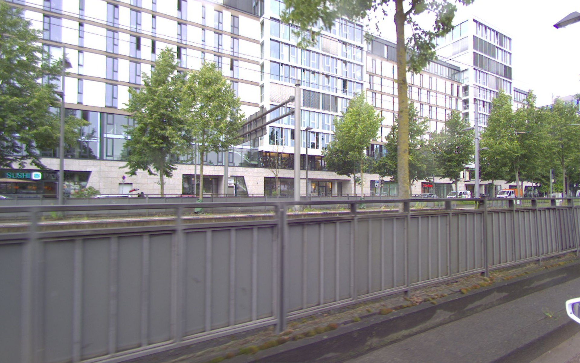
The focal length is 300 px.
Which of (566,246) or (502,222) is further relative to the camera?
(566,246)

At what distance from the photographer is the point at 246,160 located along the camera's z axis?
4230cm

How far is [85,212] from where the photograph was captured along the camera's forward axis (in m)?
11.8

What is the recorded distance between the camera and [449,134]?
147ft

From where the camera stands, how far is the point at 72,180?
3151 cm

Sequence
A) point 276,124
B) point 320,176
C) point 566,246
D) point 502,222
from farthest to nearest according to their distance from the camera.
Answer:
point 320,176 > point 276,124 > point 566,246 > point 502,222

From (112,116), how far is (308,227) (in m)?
36.5

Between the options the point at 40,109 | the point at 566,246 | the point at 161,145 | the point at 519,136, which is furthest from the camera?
the point at 519,136

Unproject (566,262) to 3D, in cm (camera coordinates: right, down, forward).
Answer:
(426, 117, 462)

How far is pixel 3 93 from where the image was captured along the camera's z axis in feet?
55.1

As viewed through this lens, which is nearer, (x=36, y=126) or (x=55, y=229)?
(x=55, y=229)

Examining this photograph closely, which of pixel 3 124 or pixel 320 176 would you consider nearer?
pixel 3 124

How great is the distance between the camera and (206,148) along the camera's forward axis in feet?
43.2

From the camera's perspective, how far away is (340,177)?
5241cm

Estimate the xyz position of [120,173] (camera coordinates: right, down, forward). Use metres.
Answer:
(-17.44, -0.97, 30.11)

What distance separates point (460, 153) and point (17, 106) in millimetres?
47207

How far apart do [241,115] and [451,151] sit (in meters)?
38.5

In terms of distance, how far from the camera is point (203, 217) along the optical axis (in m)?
11.2

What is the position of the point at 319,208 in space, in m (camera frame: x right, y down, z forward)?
(1.52, 1.31, 16.33)

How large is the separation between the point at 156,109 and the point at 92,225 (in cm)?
1337

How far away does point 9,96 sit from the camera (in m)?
16.8

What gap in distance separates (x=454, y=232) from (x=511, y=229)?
1.41 meters

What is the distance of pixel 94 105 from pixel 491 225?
3832 centimetres
